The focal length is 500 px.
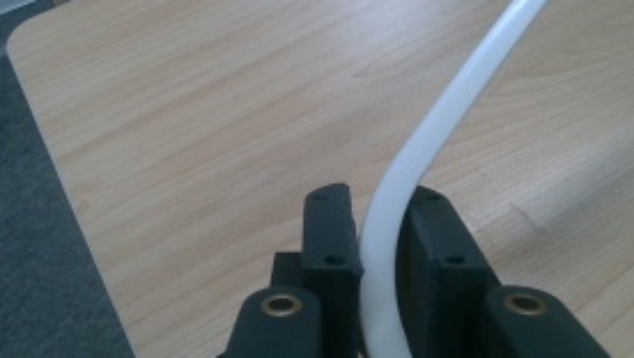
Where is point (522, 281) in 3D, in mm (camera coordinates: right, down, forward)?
(84, 42, 201)

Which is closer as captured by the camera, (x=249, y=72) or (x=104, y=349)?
(x=249, y=72)

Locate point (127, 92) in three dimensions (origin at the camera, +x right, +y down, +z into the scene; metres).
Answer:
(-0.108, -0.049, 0.286)

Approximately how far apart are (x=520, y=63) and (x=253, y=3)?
16.7 cm

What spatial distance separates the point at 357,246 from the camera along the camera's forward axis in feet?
0.28

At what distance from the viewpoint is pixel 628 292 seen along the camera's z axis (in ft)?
0.64

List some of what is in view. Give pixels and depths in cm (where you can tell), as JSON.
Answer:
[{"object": "pale wooden table", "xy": [212, 92], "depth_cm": 28.0}, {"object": "thin white bent tube handle", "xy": [476, 92]}]

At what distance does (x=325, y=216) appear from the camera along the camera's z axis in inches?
3.67

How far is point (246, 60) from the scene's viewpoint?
0.29m

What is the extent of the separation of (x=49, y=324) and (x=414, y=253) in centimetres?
92.9

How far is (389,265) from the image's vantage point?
0.09 m

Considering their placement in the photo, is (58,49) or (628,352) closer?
(628,352)

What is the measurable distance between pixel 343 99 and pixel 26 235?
905 mm

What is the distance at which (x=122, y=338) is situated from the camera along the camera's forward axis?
82.4cm

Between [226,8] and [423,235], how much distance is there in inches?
10.88

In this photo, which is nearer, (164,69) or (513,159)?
(513,159)

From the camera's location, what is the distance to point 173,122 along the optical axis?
270 millimetres

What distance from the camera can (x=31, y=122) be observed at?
44.04 inches
